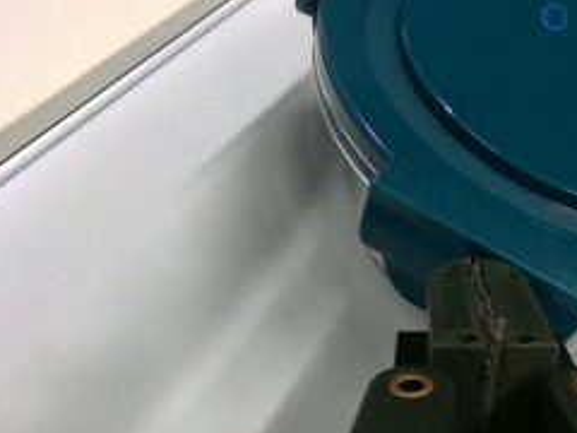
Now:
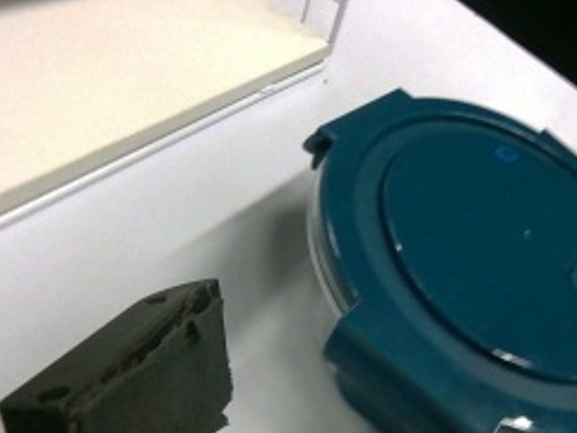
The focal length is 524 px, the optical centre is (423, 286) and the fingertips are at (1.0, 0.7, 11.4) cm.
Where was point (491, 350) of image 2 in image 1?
[575, 193]
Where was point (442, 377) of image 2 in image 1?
[517, 236]
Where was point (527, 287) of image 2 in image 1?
out of view
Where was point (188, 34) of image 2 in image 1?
out of view
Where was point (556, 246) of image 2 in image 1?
out of view
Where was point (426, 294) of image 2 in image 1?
[478, 139]
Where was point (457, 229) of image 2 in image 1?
[504, 56]
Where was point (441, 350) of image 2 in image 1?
[509, 203]
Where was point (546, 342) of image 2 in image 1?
out of view
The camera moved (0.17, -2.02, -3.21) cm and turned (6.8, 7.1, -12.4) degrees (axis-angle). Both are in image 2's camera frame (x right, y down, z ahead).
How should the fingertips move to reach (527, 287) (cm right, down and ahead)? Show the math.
Same point in image 1: out of view, so can't triangulate
Estimated depth ≈ 16.8 cm
Right of the camera = (x − centre x) × depth ÷ focal length = (527 − 423) × 16.8 ÷ 524 = 3.3 cm
Down from the camera = (y − centre y) × depth ÷ focal length = (287 − 286) × 16.8 ÷ 524 = 0.0 cm
From the fingertips = (right, down, depth) − fingertips = (3.3, 0.0, 16.8) − (1.0, 0.7, 11.4) = (2.3, -0.7, 5.4) cm
Between the fingers? no
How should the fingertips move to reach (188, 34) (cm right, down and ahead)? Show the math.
Same point in image 1: out of view, so can't triangulate
Estimated depth ≈ 25.4 cm
Right of the camera = (x − centre x) × depth ÷ focal length = (188 − 423) × 25.4 ÷ 524 = -11.4 cm
Down from the camera = (y − centre y) × depth ÷ focal length = (34 − 286) × 25.4 ÷ 524 = -12.2 cm
From the fingertips = (right, down, depth) − fingertips = (-11.4, -12.2, 25.4) − (1.0, 0.7, 11.4) = (-12.4, -12.9, 14.0) cm
Between the fingers? no
